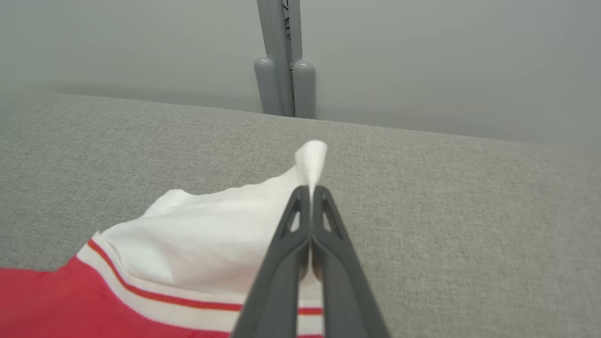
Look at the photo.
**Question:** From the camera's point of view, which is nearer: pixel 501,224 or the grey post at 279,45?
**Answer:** That would be pixel 501,224.

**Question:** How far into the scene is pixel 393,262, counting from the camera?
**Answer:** It's about 170 mm away.

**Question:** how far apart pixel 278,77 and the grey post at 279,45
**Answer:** roughly 61 mm

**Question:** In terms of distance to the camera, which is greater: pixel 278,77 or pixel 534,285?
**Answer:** Pixel 278,77 is more distant.

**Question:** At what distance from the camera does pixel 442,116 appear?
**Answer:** Roughly 512 mm.

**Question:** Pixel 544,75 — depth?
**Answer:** 404 mm, roughly.

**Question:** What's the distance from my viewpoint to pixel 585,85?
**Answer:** It's about 398 mm away.

